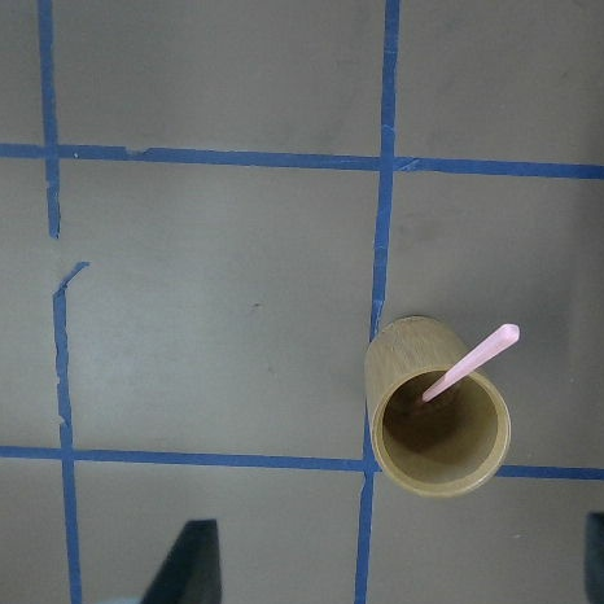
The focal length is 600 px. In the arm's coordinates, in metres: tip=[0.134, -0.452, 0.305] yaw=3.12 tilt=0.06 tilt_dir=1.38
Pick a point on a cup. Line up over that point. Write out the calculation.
Cup: at (438, 447)
Where the gripper would land: (374, 328)
Error right in the image ≈ 0.042 m
Error up in the image ≈ -0.070 m
Image right, in the arm's axes = (cos(yaw), sin(yaw)) = (cos(3.12), sin(3.12)) = (-1.000, 0.022)
Image up, in the arm's axes = (-sin(yaw), cos(yaw)) = (-0.022, -1.000)
Move = error right * image right + error up * image up = 0.042 * (-1.000, 0.022) + (-0.070) * (-0.022, -1.000) = (-0.040, 0.071) m
New position = tip + move = (0.134, -0.452) + (-0.040, 0.071) = (0.094, -0.381) m
Distance to move = sqrt((-0.040)^2 + 0.071^2) = 0.081 m
Lined up before moving (within 0.02 m)? 0.081 >= 0.02, so no
